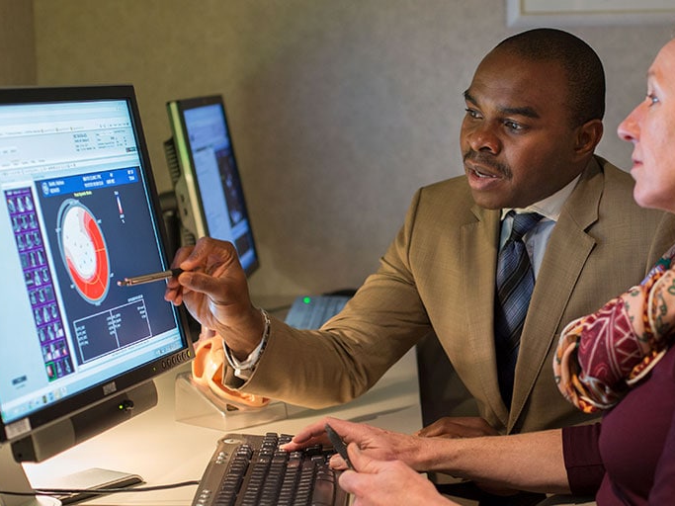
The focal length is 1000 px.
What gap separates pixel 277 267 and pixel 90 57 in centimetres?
80

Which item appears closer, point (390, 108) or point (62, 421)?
point (62, 421)

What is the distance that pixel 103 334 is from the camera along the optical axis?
1333 millimetres

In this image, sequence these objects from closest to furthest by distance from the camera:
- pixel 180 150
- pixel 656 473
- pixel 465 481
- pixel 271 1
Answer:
1. pixel 656 473
2. pixel 465 481
3. pixel 180 150
4. pixel 271 1

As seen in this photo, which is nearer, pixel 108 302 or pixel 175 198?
pixel 108 302

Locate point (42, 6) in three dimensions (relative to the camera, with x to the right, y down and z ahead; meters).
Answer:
(-0.83, -0.69, 2.89)

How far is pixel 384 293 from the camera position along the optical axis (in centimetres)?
200

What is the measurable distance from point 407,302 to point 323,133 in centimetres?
103

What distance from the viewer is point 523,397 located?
182 cm

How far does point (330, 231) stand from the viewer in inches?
117

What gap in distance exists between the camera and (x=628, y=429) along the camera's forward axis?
1.22 m

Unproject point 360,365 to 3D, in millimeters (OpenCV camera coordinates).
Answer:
(42, 208, 1861)

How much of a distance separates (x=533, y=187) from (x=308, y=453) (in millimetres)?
754

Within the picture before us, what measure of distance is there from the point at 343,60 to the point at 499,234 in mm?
1083

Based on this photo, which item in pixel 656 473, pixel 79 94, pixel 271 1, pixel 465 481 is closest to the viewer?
pixel 656 473

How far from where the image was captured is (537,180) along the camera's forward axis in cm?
191

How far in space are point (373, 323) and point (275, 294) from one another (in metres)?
1.10

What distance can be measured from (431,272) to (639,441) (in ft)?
2.67

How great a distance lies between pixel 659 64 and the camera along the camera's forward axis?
1292 mm

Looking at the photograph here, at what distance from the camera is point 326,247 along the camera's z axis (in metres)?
2.98

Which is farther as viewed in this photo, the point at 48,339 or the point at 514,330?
the point at 514,330

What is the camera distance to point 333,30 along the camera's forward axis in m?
2.84

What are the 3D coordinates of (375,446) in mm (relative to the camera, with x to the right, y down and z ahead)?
(56, 285, 1484)
